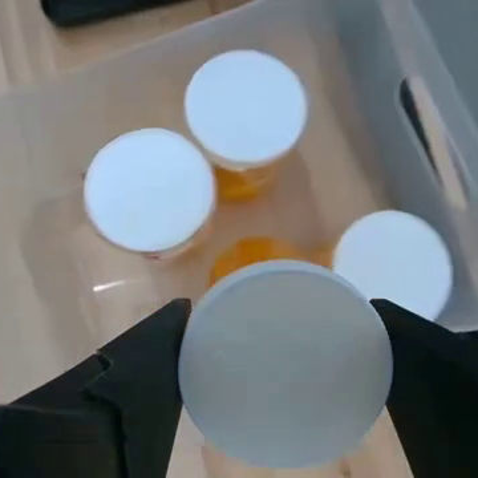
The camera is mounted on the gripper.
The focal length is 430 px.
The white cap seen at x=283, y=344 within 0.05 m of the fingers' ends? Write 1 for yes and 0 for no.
1
